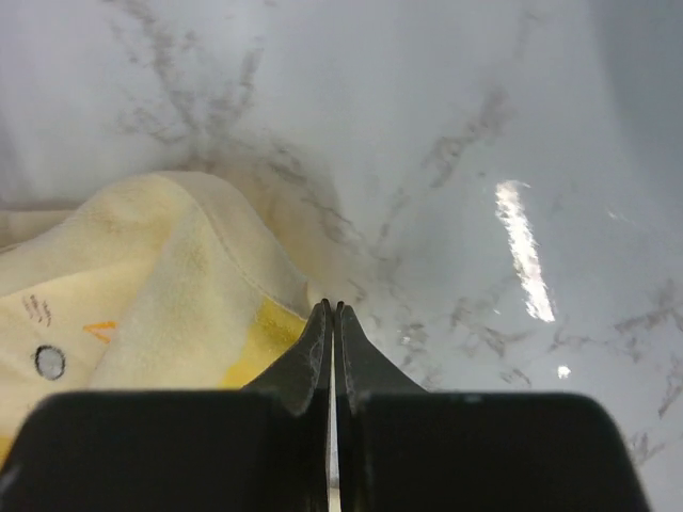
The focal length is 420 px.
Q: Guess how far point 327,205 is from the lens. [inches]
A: Along the camera's viewing axis, point 327,205 is 6.6 in out.
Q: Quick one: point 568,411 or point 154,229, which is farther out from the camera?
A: Comparing point 568,411 and point 154,229, the more distant object is point 154,229.
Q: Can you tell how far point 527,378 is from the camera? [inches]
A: Relative to the camera, point 527,378 sits at a depth of 6.5 in.
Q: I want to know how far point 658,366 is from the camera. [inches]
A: Point 658,366 appears at a camera distance of 6.0 in.
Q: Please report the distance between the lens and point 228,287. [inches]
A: Relative to the camera, point 228,287 sits at a depth of 6.1 in.
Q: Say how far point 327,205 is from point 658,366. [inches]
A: distance from point 327,205 to point 658,366 is roughly 5.4 in
